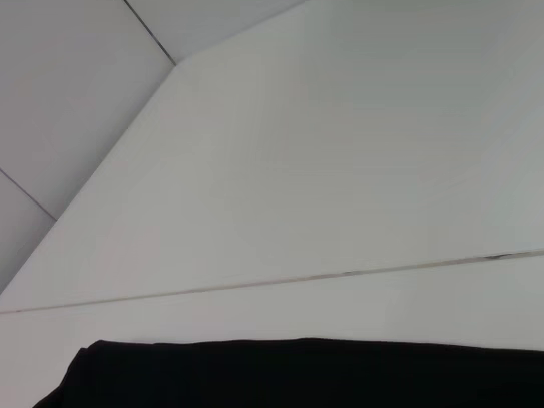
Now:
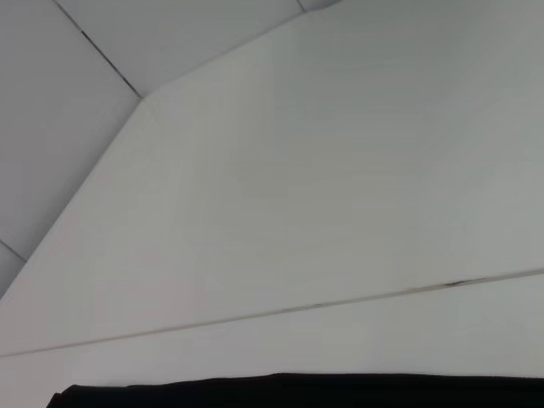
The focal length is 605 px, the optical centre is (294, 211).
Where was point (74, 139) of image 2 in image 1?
[108, 102]
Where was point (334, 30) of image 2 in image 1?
[376, 0]
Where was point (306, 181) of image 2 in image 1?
[340, 151]
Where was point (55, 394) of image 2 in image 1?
[81, 349]
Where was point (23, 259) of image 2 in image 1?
[53, 217]
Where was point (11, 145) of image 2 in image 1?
[46, 104]
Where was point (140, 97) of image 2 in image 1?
[174, 63]
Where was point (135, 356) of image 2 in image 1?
[162, 315]
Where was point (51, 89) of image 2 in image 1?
[88, 50]
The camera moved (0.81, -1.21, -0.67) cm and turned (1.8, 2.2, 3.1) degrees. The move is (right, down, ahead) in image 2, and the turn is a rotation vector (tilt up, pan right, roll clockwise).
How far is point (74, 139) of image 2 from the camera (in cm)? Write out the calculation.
Same point in image 1: (108, 102)
Lens distortion: small
Without the rotation = (108, 102) rotated by (-1.8, -2.2, -3.1) degrees = (78, 131)
Disparity in y = 131 - 139 = -8 px, too small to triangulate
Estimated depth: about 104.1 cm
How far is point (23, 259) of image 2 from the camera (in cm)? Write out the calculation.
Same point in image 1: (53, 217)
Lens distortion: small
Without the rotation = (53, 217) rotated by (-1.8, -2.2, -3.1) degrees = (27, 250)
Disparity in y = 250 - 259 = -9 px, too small to triangulate
Estimated depth: about 94.2 cm
